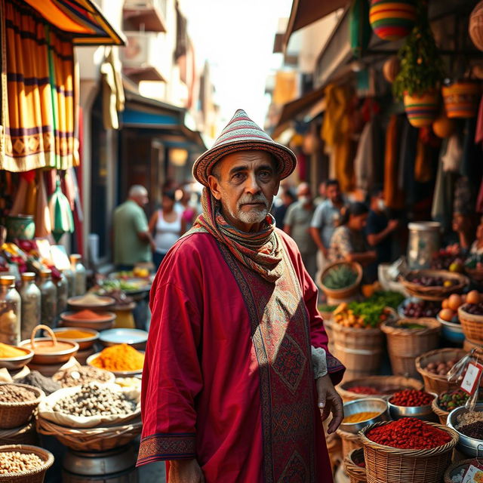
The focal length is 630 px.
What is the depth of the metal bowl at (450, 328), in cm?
509.0
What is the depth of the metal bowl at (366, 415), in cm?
412.5
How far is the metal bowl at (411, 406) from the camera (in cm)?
391.2
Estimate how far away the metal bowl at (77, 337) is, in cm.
489.5
